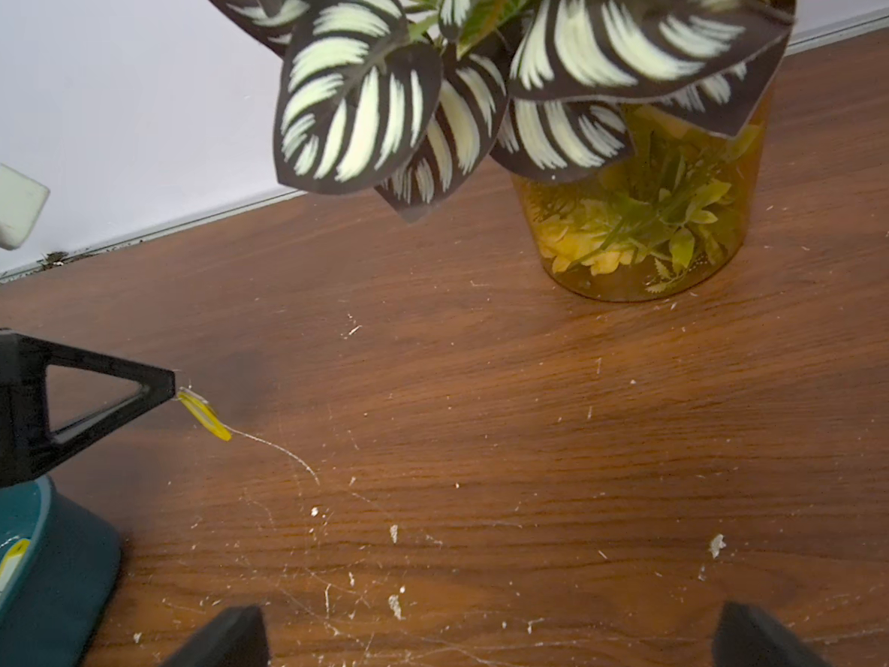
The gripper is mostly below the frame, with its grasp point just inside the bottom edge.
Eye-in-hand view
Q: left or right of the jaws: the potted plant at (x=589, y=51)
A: Right
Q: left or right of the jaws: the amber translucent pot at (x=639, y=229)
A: Right
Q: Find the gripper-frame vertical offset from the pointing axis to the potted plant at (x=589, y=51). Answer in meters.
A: Up 0.093 meters
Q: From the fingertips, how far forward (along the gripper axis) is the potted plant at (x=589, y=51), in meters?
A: 0.070 meters
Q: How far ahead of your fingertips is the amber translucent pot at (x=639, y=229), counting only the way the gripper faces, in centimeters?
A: 22.0 centimeters
